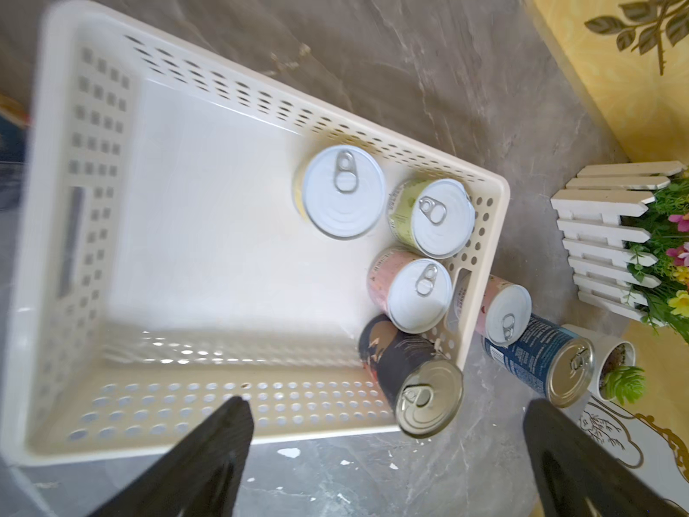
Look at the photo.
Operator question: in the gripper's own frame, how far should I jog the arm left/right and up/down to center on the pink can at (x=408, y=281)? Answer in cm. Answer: Right 2.6 cm / down 6.9 cm.
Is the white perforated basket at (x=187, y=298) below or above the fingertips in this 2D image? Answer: Above.
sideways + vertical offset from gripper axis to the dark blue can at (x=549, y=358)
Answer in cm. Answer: Right 19.4 cm / down 17.0 cm.
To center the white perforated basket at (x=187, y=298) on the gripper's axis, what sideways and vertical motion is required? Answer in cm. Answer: Left 18.1 cm / down 6.9 cm.
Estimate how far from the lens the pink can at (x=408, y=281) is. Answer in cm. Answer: 29.1 cm.
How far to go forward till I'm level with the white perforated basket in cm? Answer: 15.6 cm.
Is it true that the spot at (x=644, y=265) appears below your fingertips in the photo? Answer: No.
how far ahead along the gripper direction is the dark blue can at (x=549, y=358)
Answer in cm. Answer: 18.6 cm.
